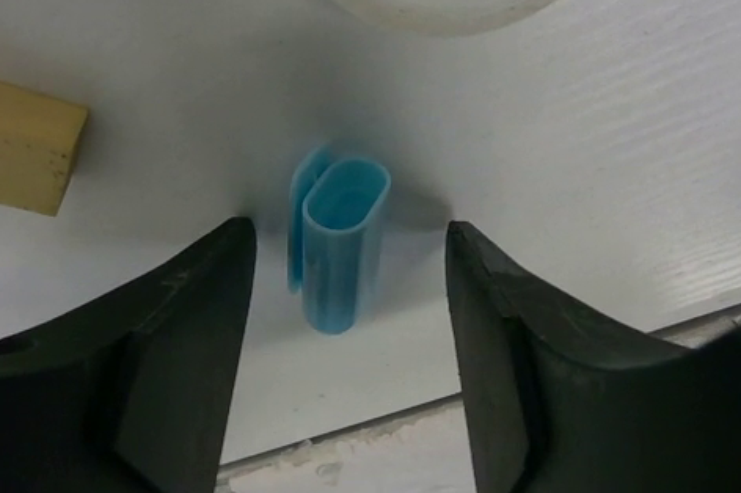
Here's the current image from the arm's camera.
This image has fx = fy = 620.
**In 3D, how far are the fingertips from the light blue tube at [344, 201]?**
0.7 inches

